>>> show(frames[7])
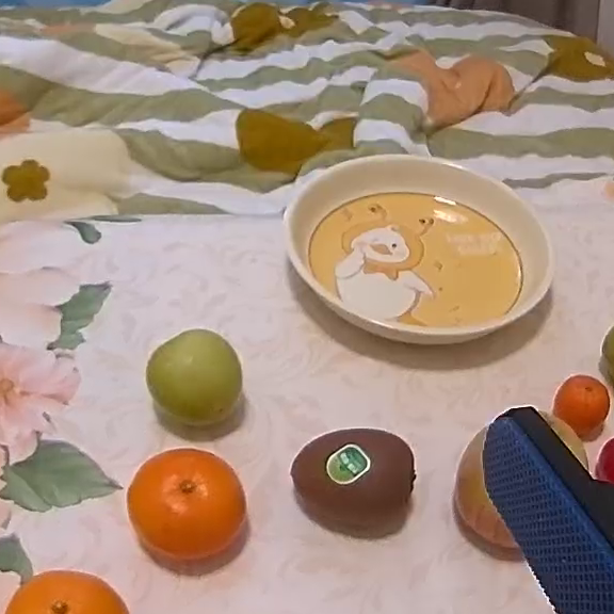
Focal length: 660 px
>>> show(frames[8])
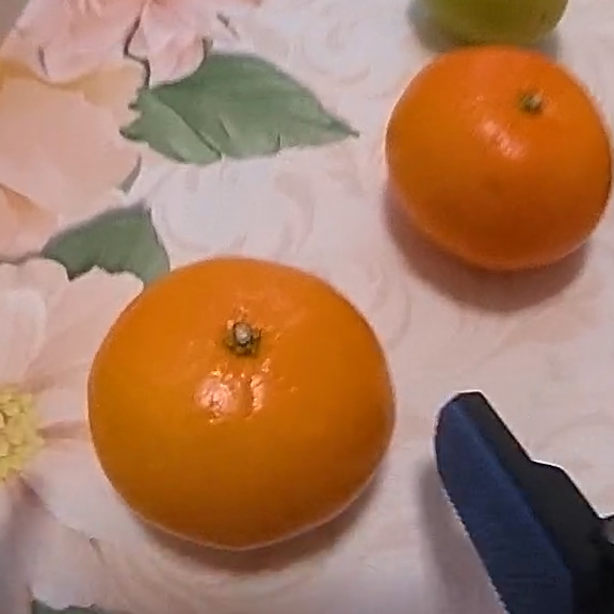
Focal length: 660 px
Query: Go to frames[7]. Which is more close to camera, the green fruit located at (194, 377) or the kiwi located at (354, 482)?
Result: The kiwi.
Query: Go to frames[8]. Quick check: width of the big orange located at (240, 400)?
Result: Approximately 56 millimeters.
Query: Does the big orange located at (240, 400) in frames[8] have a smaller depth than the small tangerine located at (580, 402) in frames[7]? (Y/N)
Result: Y.
